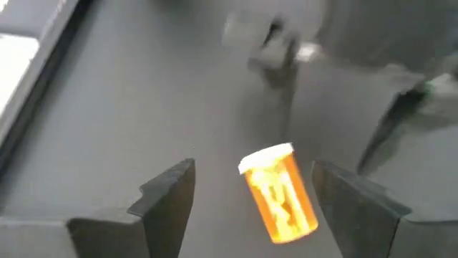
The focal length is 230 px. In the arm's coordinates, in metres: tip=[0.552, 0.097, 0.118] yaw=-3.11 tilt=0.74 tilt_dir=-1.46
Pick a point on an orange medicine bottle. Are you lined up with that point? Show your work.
Orange medicine bottle: pixel (268, 167)
Spot straight below the gripper: (251, 194)
Error right in the image ≈ 0.013 m
Error up in the image ≈ 0.020 m
Image right, in the arm's axes = (cos(yaw), sin(yaw)) = (cos(-3.11), sin(-3.11)) = (-1.000, -0.032)
Image up, in the arm's axes = (-sin(yaw), cos(yaw)) = (0.032, -1.000)
Move = error right × image right + error up × image up = 0.013 × (-1.000, -0.032) + 0.020 × (0.032, -1.000) = (-0.012, -0.020) m
Goal = tip + move = (0.552, 0.097) + (-0.012, -0.020) = (0.540, 0.077) m
Distance to move = √((-0.012)² + (-0.020)²) = 0.023 m
Lined up (within 0.02 m)? 0.023 ≥ 0.02, so no
